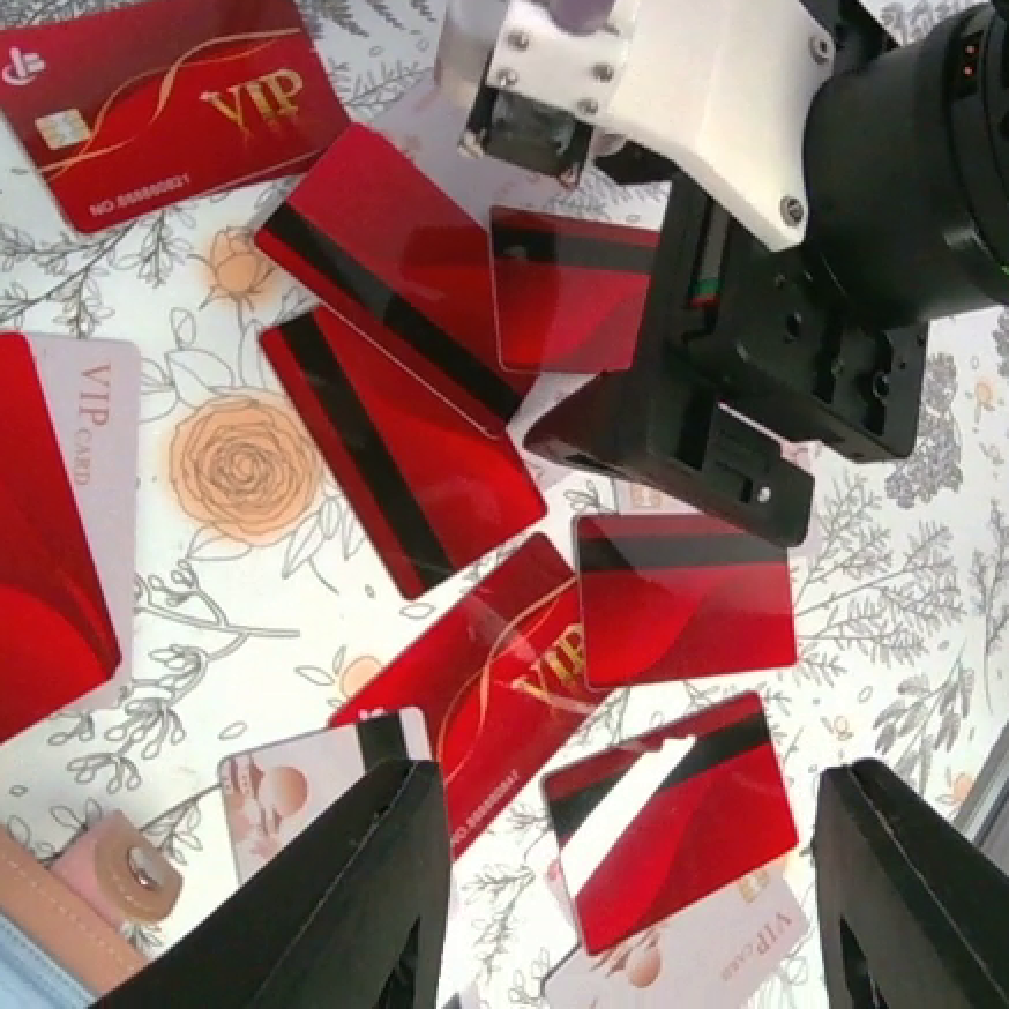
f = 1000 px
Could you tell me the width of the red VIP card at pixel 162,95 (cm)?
Close to 5.5 cm.

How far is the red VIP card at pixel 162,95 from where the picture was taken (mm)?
Roughly 269 mm.

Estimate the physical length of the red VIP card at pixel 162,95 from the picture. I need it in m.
It comes to about 0.085 m.

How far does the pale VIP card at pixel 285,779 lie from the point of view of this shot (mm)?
It's about 255 mm away.

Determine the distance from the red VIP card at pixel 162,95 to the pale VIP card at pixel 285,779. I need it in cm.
Estimated: 18.5 cm.

